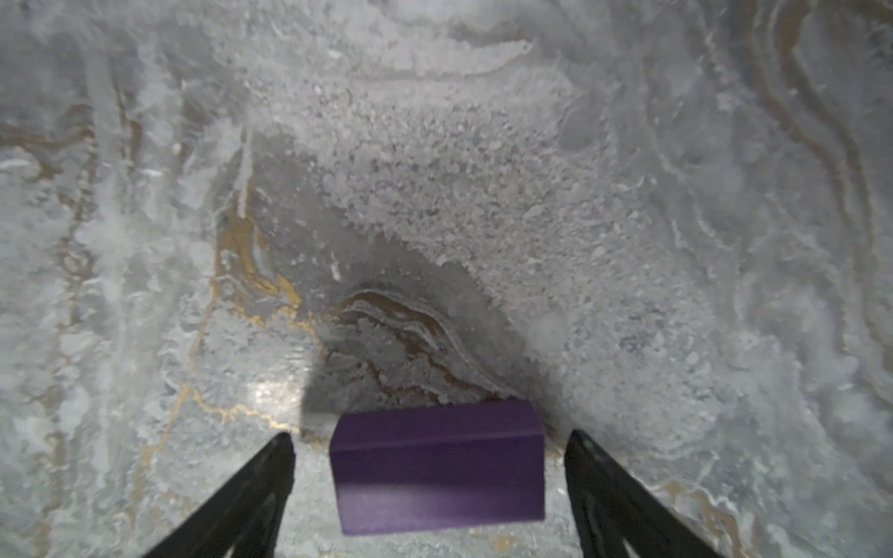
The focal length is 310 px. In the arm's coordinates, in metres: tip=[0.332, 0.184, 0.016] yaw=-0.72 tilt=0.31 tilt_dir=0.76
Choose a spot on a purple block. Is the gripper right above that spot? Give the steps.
Purple block: pixel (435, 468)
Spot straight below the gripper: (435, 451)
Error right in the picture ~ 0.000 m
Error up in the picture ~ 0.000 m
Picture right, in the arm's axes = (cos(yaw), sin(yaw)) = (cos(-0.72), sin(-0.72)) = (0.752, -0.659)
Picture up, in the arm's axes = (-sin(yaw), cos(yaw)) = (0.659, 0.752)
Move = error right * picture right + error up * picture up = 0.000 * (0.752, -0.659) + 0.000 * (0.659, 0.752) = (0.000, 0.000) m
Target = tip + move = (0.332, 0.184) + (0.000, 0.000) = (0.332, 0.184) m
Length of the move = sqrt(0.000**2 + 0.000**2) = 0.000 m
Lined up (within 0.02 m)? 0.000 < 0.02, so yes
